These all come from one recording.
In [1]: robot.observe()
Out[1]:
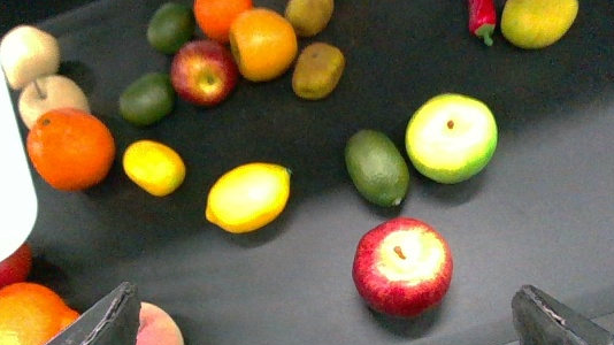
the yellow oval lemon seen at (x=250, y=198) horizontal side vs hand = Left.
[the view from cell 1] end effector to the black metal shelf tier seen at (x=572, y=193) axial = 30.2 centimetres.
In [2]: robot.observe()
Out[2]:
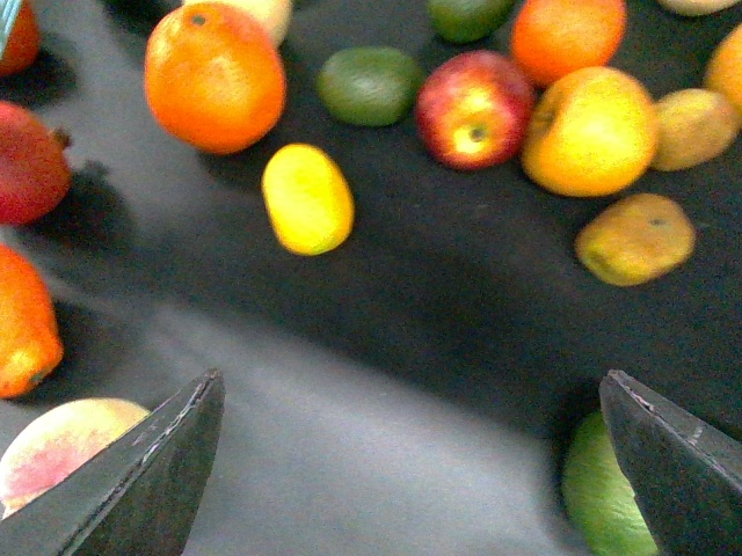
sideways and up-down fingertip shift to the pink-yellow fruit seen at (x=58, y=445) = Left by 16.0 centimetres, down by 10.9 centimetres.
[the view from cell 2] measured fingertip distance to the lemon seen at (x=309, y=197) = 22.1 centimetres.
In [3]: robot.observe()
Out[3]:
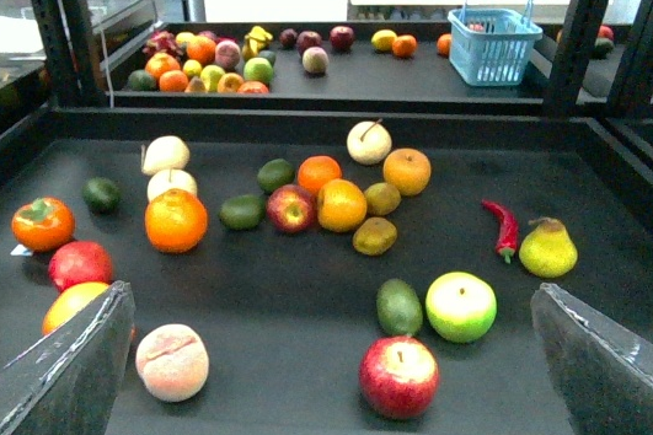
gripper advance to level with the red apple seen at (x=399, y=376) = 25.5 centimetres.
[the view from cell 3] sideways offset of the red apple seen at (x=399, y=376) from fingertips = Right by 10.1 centimetres.
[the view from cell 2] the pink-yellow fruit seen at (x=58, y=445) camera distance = 22.1 centimetres.
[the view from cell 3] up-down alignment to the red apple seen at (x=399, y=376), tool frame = Down by 33.6 centimetres.
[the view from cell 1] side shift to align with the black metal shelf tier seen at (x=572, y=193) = Right by 26.4 centimetres.
